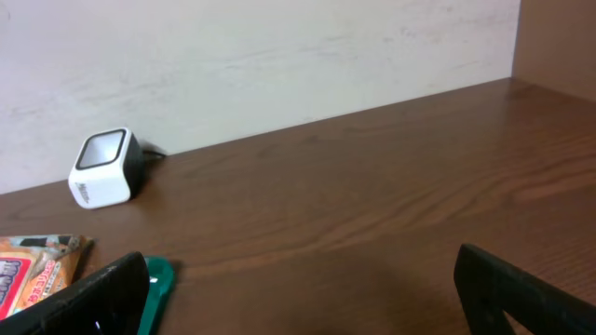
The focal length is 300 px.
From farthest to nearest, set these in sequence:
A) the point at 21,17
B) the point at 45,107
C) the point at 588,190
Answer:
the point at 45,107 → the point at 21,17 → the point at 588,190

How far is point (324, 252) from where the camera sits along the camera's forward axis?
12.32 inches

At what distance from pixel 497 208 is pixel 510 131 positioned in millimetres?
183

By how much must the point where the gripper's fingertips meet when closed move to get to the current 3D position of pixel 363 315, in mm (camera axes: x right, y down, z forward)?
(56, 88, 153)

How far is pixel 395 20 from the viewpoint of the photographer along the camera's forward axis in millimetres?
523

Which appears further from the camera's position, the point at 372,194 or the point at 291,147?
the point at 291,147

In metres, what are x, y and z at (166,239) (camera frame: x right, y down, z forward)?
(-0.162, 0.092, 0.377)

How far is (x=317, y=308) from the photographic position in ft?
0.855

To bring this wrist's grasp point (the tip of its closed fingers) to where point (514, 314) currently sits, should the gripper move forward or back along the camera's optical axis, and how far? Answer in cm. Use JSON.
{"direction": "back", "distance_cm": 2.3}

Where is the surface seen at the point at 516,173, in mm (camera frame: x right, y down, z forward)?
(265, 9, 358)

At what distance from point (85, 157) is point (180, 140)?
6.23 inches

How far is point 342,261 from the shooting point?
299 mm

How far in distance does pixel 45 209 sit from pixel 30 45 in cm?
26.9

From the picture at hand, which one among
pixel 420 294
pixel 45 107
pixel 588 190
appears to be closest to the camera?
pixel 420 294

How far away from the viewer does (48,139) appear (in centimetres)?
55.3

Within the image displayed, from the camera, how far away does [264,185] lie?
0.440 meters

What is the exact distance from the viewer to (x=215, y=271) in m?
0.319

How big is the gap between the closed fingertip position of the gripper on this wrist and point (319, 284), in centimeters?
20.2

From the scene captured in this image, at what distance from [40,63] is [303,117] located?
0.452 m

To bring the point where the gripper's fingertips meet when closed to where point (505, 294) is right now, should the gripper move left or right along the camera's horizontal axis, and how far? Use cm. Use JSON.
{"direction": "right", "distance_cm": 5.2}

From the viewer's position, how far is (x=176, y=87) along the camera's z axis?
534 mm

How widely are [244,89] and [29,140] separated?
407mm

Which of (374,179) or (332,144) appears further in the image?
(332,144)

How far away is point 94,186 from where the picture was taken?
45.2 centimetres

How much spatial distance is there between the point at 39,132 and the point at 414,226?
0.647m

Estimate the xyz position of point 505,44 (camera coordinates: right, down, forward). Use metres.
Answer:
(0.396, -0.231, 0.564)

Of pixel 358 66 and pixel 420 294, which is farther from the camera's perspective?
pixel 358 66
